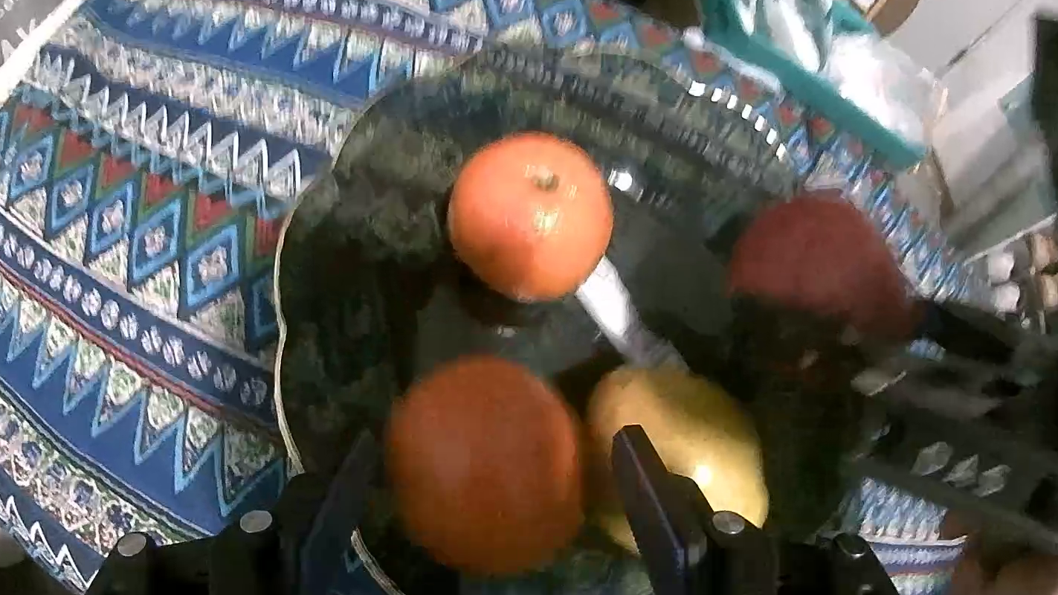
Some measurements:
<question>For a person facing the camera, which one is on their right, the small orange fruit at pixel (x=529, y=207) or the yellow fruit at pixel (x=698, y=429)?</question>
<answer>the small orange fruit</answer>
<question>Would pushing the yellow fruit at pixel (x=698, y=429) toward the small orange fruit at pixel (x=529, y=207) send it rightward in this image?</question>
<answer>no</answer>
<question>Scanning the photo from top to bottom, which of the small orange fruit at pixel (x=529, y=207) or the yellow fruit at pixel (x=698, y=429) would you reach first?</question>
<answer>the small orange fruit</answer>
